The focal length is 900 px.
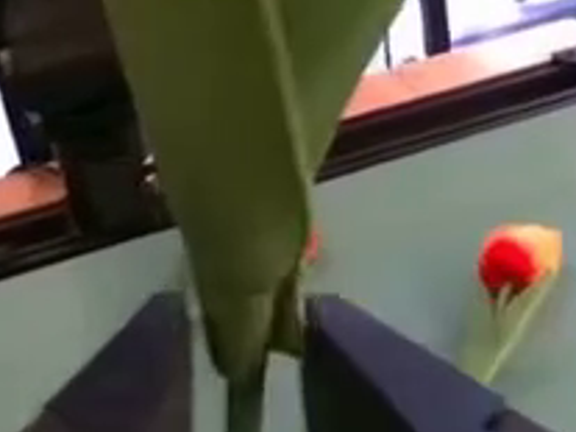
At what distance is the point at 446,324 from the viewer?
1.433ft

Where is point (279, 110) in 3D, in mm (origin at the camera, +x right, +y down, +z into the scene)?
(-1, -9, 78)

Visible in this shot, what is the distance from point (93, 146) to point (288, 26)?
44.2cm

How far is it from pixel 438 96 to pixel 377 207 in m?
0.12

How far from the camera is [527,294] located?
433 millimetres

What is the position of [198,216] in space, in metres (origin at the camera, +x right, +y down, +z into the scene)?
(-0.008, 0.000, 0.084)

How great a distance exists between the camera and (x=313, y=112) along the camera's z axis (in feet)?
0.27

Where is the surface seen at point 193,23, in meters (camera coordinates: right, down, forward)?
(-0.008, -0.016, 0.074)

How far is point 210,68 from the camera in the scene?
0.08 metres

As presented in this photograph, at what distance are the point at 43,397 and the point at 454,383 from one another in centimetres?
37.8

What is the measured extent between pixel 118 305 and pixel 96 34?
5.67 inches

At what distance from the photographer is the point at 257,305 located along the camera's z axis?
3.59 inches

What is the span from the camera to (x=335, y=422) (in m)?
0.09

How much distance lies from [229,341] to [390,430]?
2.2 centimetres

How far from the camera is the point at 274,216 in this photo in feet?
0.28

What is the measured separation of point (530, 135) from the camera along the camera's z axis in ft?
1.93

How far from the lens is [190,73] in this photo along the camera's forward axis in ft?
0.25

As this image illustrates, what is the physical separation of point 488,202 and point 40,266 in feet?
0.86
